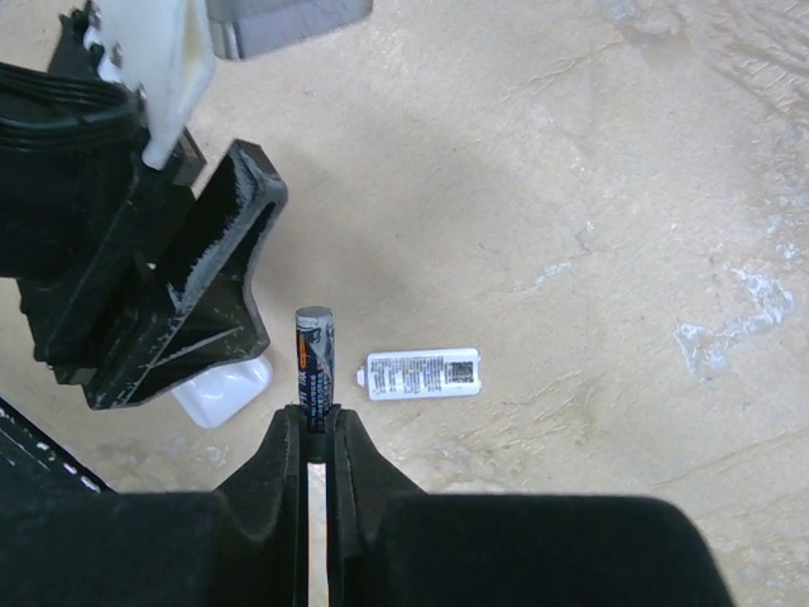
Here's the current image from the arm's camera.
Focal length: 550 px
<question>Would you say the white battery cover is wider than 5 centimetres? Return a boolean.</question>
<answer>false</answer>
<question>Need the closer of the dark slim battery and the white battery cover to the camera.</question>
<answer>the dark slim battery</answer>
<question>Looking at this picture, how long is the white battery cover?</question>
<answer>6.2 centimetres</answer>
